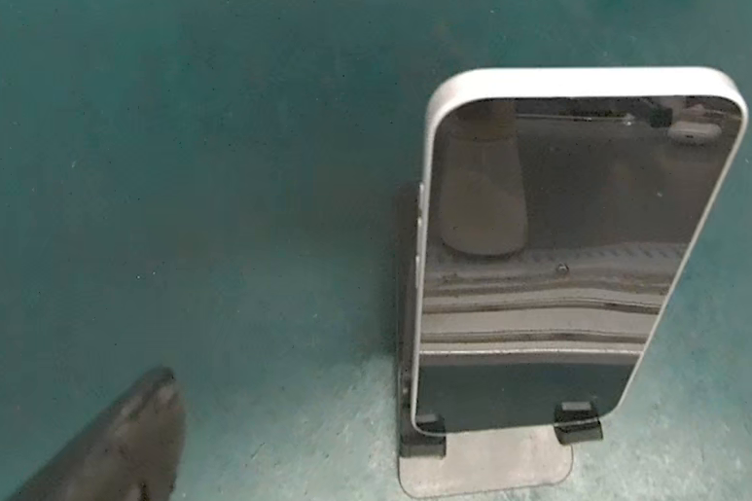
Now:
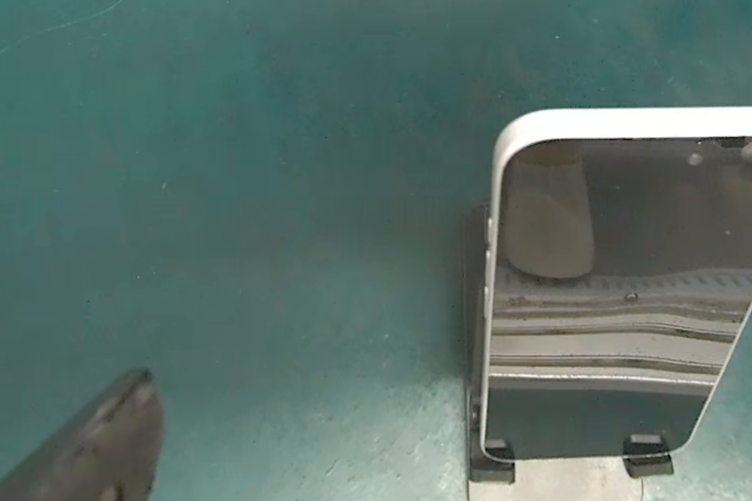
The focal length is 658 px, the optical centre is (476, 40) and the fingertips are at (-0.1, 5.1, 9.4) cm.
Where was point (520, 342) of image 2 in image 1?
[452, 320]
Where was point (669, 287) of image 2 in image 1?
[599, 259]
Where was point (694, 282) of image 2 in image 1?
[623, 255]
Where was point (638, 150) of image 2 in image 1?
[571, 125]
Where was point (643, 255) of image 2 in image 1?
[574, 228]
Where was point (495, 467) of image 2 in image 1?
[426, 442]
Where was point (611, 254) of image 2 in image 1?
[543, 228]
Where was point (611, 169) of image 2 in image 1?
[543, 147]
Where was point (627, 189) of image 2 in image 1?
[559, 166]
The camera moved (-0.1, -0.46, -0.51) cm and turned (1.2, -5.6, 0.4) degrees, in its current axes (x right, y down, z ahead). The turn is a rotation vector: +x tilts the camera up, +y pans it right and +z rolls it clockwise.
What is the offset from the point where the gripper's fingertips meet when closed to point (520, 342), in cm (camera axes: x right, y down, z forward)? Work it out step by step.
Same point in image 1: (452, 320)
Lens distortion: small, but non-square pixels can throw off triangulation
Depth by eye ≈ 18.1 cm
Right of the camera ≈ 1.2 cm
Down from the camera ≈ 7.8 cm
From the fingertips = (right, down, depth) - fingertips = (1.2, 7.8, 18.1) - (-0.1, 5.1, 9.4) = (1.3, 2.7, 8.7) cm
Would closing now pinch that exact spot? no
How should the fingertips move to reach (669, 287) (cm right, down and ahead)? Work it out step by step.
Same point in image 1: (599, 259)
Lens distortion: small, but non-square pixels can throw off triangulation
Depth by eye ≈ 16.8 cm
Right of the camera ≈ 4.9 cm
Down from the camera ≈ 5.9 cm
From the fingertips = (right, down, depth) - fingertips = (4.9, 5.9, 16.8) - (-0.1, 5.1, 9.4) = (5.0, 0.8, 7.4) cm
Would closing now pinch that exact spot? no
